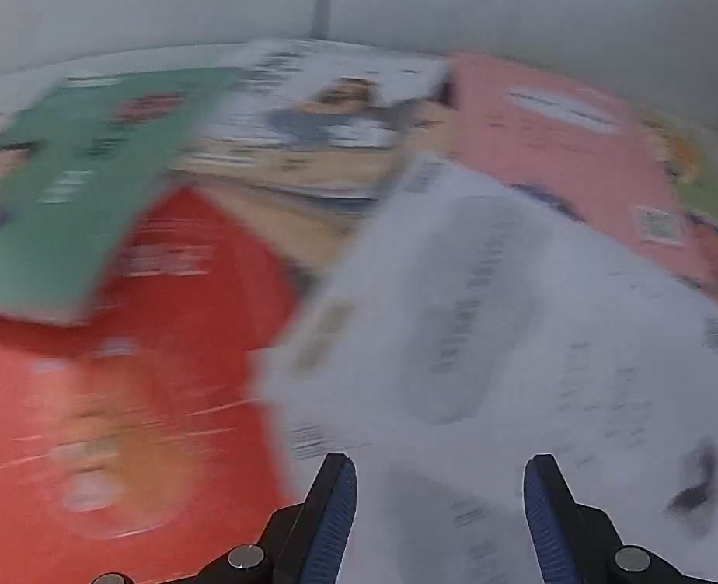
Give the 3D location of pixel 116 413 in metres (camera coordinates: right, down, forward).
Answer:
(-0.091, 0.041, 0.157)

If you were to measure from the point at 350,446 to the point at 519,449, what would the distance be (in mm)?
64

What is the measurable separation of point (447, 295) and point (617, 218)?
0.132 meters

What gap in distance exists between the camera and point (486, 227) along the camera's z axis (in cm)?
23.5

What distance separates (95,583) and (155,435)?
3.52 inches

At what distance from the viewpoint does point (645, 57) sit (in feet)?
1.277

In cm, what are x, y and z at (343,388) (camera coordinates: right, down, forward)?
(-0.6, 3.5, 17.4)

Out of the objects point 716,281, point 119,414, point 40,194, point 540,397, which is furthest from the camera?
point 716,281

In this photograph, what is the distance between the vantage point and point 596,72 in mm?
411

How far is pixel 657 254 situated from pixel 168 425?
0.266 metres

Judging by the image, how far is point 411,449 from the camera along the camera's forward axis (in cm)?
16.2

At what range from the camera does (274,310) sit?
0.636 feet

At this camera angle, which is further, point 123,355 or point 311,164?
point 311,164

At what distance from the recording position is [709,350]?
0.210 meters

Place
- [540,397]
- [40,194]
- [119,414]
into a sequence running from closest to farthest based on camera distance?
1. [119,414]
2. [540,397]
3. [40,194]

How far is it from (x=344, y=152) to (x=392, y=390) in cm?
13.1

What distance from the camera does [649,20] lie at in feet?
1.163

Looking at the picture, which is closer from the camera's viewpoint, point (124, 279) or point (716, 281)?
point (124, 279)

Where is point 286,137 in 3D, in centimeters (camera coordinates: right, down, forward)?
(-4.1, -8.3, 24.7)

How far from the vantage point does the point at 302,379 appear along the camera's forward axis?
17.5 centimetres

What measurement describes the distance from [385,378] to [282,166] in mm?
117

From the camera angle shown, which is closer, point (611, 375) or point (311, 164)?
point (611, 375)

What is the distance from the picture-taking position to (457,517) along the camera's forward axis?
0.487 feet
